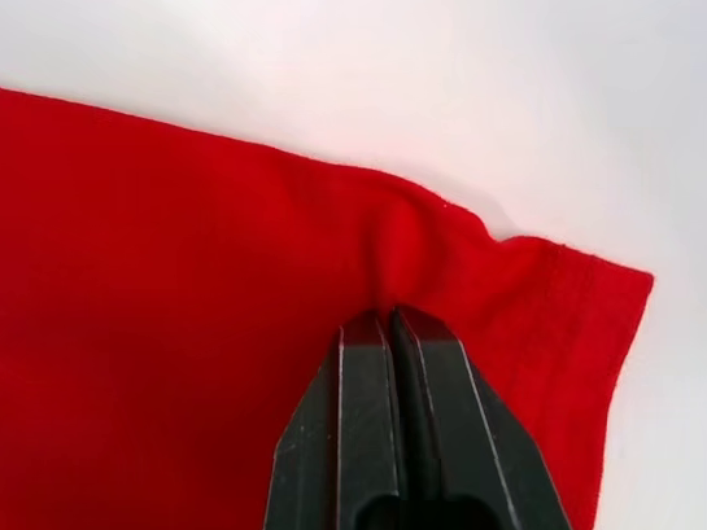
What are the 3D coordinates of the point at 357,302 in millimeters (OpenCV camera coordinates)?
(1, 8, 101)

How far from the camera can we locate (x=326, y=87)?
0.372ft

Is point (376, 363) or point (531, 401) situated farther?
point (531, 401)

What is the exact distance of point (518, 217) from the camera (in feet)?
0.352

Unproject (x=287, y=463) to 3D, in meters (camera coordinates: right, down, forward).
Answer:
(-0.008, 0.023, 0.060)

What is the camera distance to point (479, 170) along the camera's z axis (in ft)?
0.358

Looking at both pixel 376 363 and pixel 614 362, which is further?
pixel 614 362

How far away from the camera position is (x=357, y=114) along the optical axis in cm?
11.2

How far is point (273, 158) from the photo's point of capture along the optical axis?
0.107m

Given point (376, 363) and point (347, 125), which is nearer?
point (376, 363)

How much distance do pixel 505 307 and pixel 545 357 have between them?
0.042 ft

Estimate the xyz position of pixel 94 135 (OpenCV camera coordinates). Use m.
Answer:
(-0.055, -0.028, 0.109)

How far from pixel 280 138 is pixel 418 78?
34 millimetres

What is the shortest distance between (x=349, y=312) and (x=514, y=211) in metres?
0.041

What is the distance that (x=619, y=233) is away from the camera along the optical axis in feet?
0.349

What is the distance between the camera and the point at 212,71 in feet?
0.377

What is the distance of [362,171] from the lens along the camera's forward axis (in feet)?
0.350

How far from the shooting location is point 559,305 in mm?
102

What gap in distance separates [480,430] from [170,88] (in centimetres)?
9.8

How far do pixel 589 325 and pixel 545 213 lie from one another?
2.5 centimetres

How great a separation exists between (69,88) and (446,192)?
89 millimetres
